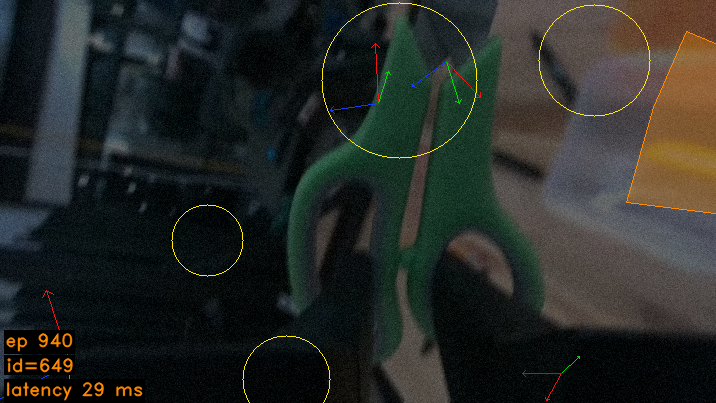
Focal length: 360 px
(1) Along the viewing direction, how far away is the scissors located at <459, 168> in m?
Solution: 0.09 meters.
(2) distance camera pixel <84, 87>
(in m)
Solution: 2.95 meters.
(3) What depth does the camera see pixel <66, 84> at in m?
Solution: 2.93 meters.
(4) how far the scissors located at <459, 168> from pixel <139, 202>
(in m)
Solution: 3.79 meters.
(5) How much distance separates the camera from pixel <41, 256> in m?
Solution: 0.47 meters.
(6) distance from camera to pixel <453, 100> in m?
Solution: 0.08 meters.
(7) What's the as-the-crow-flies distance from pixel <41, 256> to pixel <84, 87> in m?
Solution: 3.28 meters.
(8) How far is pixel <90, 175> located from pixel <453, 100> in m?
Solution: 3.87 meters.
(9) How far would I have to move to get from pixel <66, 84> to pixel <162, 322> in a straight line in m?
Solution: 2.11 meters.
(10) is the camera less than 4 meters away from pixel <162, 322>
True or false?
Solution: True.
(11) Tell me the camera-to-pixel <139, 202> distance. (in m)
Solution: 3.26 meters.
